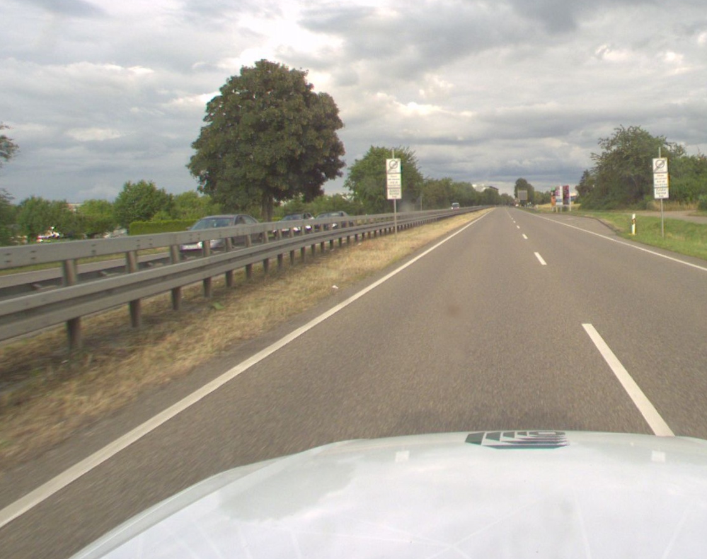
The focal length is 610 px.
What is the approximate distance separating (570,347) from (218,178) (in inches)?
1801

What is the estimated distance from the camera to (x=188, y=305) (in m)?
10.9

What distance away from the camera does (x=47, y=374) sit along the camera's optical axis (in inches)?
262

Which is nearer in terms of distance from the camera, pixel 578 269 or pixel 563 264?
pixel 578 269

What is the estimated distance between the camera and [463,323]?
312 inches

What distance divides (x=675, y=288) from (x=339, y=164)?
4713cm

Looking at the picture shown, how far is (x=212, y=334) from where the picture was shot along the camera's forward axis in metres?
8.06

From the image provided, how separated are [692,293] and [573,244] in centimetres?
1282

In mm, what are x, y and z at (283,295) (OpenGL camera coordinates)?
(-1074, -238, -11284)

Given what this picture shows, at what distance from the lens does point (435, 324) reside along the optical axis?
26.1ft

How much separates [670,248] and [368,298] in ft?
40.6

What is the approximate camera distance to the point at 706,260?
14.1 metres

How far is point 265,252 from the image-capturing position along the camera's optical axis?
13836 millimetres

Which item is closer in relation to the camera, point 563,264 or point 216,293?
point 216,293

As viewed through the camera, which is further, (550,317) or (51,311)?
(550,317)

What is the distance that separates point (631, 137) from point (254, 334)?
6623 centimetres

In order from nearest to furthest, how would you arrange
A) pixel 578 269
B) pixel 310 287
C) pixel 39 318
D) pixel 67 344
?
1. pixel 39 318
2. pixel 67 344
3. pixel 310 287
4. pixel 578 269

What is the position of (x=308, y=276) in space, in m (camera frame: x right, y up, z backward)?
(-0.87, 0.10, -14.49)

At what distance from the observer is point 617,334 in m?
6.68

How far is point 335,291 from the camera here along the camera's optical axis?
38.0 ft

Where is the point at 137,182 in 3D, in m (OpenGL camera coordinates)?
(-25.92, 12.56, -85.40)

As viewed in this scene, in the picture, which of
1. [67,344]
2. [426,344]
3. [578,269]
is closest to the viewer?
[426,344]

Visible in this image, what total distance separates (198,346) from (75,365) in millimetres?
1114
